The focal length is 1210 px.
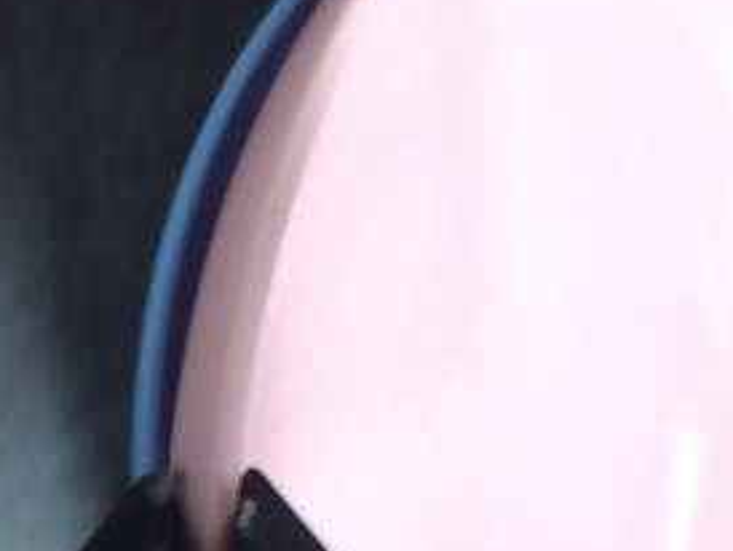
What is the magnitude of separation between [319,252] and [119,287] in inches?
2.34

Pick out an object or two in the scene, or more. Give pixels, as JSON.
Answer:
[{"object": "blue plate", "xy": [201, 220]}]

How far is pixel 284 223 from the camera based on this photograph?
0.373 ft

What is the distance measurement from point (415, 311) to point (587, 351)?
49 mm

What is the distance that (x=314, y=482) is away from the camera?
0.474 feet

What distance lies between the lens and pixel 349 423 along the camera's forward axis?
0.150 meters

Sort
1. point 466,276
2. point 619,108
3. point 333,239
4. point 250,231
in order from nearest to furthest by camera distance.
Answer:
point 250,231
point 333,239
point 466,276
point 619,108

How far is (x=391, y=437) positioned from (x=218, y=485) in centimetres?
5.2

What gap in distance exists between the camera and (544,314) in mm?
187

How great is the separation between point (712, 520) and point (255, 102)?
12.8 centimetres

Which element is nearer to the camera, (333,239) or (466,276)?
(333,239)

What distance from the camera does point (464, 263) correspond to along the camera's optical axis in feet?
0.555

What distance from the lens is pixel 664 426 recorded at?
221mm

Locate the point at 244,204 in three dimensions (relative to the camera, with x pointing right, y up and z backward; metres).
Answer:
(-0.012, 0.007, -0.117)

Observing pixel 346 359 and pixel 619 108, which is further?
pixel 619 108

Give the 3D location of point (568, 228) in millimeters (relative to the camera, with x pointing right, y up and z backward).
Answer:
(31, 7, -192)

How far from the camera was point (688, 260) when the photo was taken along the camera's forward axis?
0.223 m

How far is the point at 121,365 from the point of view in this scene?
19.3 cm
